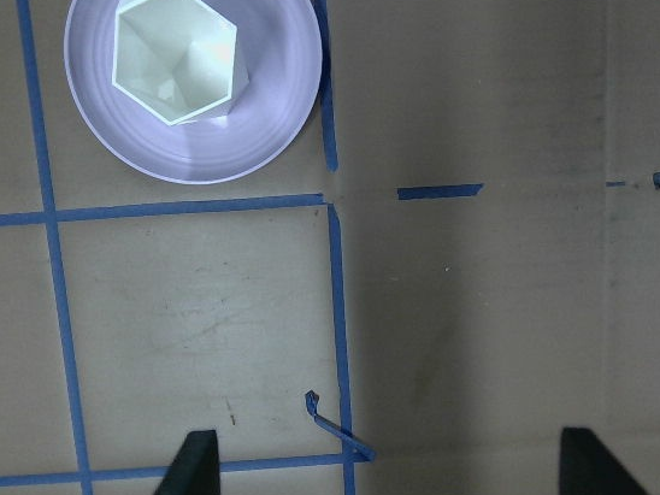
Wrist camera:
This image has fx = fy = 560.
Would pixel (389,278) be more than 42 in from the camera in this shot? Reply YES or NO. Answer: NO.
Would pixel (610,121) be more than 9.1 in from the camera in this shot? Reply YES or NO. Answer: YES.
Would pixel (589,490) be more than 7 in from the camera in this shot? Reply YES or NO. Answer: NO.
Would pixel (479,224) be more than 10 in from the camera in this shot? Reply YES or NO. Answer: YES.
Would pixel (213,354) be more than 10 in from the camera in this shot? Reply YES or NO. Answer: YES.
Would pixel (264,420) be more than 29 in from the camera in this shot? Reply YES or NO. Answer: NO.
